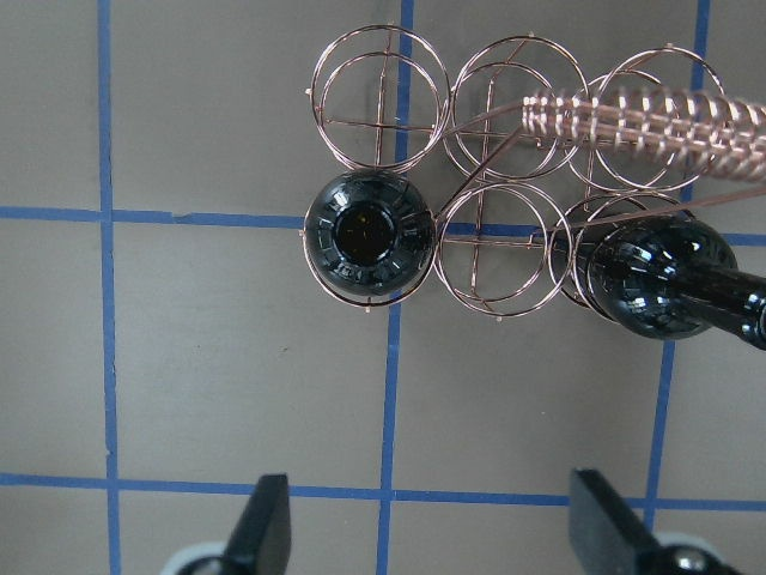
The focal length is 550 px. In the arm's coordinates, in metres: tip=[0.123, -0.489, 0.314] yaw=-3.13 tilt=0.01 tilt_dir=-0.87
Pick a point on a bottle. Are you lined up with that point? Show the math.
Bottle: at (661, 274)
Where the gripper would land: (404, 325)
Offset right in the image ≈ 0.132 m
Offset up in the image ≈ 0.052 m
Image right, in the arm's axes = (cos(yaw), sin(yaw)) = (cos(-3.13), sin(-3.13)) = (-1.000, -0.012)
Image up, in the arm's axes = (-sin(yaw), cos(yaw)) = (0.012, -1.000)
Move = offset right * image right + offset up * image up = 0.132 * (-1.000, -0.012) + 0.052 * (0.012, -1.000) = (-0.131, -0.054) m
New position = tip + move = (0.123, -0.489) + (-0.131, -0.054) = (-0.008, -0.543) m
Distance to move = sqrt((-0.131)^2 + (-0.054)^2) = 0.142 m
Lined up (within 0.02 m)? 0.142 >= 0.02, so no
